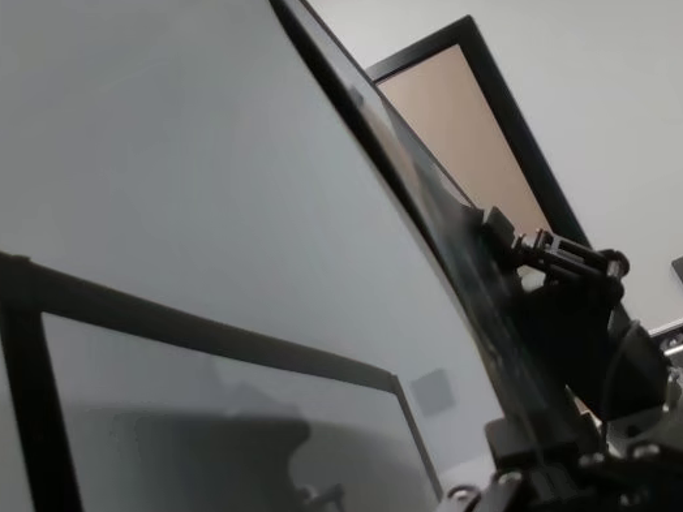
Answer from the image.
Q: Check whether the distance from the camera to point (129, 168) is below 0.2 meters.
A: no
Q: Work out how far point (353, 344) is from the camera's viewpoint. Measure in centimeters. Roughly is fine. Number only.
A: 44
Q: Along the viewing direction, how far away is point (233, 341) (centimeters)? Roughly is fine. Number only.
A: 31
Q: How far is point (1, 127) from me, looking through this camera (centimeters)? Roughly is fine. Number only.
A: 24
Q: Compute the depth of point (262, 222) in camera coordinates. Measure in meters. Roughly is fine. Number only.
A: 0.40
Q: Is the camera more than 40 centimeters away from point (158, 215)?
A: no
